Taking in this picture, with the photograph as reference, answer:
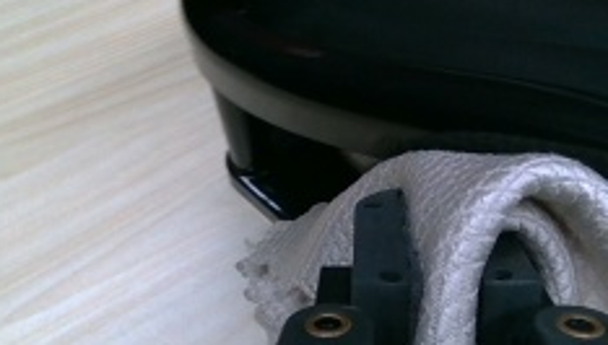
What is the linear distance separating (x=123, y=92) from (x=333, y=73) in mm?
165

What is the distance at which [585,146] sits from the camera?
88mm

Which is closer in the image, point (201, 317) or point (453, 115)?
point (453, 115)

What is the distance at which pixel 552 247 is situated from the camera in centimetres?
9.1

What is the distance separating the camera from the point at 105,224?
247 mm

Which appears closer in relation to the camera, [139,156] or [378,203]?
[378,203]

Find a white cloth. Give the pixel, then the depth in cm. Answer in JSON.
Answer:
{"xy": [549, 237], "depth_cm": 9.1}

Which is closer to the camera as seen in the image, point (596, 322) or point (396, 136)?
point (596, 322)

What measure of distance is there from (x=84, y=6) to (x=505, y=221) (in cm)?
27.2

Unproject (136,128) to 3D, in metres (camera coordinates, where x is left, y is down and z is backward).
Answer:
(0.075, -0.020, -0.269)

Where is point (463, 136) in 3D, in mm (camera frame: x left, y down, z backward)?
(-32, -7, -110)

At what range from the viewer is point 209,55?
0.160 metres

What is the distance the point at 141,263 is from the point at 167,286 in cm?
1.5

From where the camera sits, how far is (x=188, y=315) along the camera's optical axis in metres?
0.228

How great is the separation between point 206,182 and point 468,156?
16.9 cm

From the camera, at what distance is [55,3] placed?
304 mm

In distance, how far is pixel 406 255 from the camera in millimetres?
87

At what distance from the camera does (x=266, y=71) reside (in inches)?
5.87
